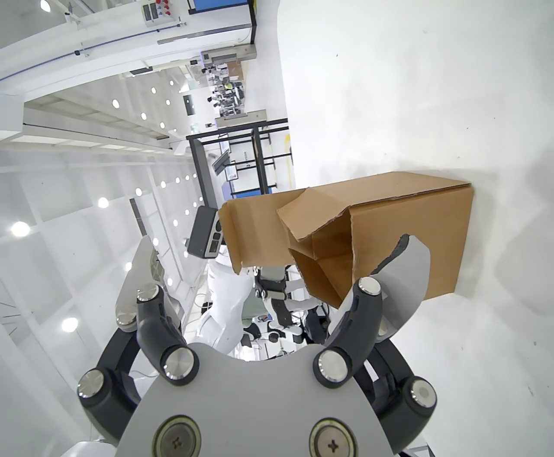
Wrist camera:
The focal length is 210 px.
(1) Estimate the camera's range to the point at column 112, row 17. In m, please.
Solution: 2.651 m.
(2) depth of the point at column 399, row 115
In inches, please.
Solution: 6.3 in.
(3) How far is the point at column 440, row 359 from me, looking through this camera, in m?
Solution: 0.165 m.
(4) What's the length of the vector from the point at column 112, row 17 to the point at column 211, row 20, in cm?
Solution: 134.1 cm.
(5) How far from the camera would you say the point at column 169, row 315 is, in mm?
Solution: 77 mm.
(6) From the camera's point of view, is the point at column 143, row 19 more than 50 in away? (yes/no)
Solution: Yes.
